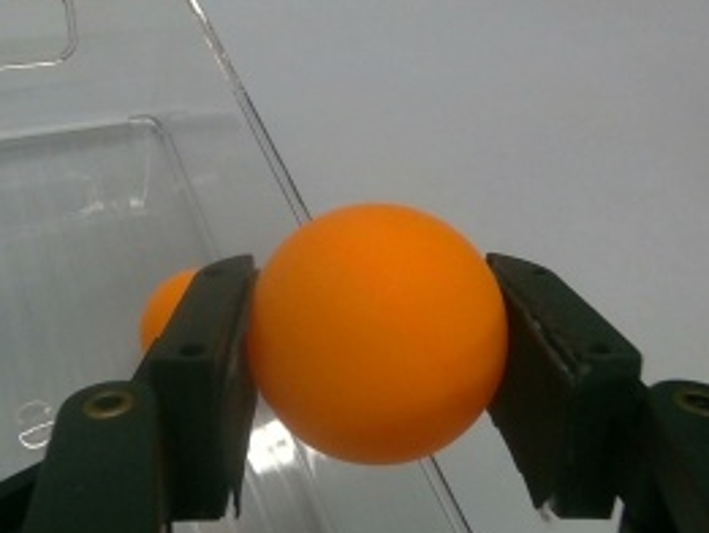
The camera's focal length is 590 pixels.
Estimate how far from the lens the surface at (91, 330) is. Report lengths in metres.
0.202
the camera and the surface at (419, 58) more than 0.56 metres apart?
No.
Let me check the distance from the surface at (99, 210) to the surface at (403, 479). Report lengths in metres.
0.154
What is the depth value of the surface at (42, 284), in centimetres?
20.5
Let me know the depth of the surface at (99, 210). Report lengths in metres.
0.228
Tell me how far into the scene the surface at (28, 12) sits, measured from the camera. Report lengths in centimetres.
27.3
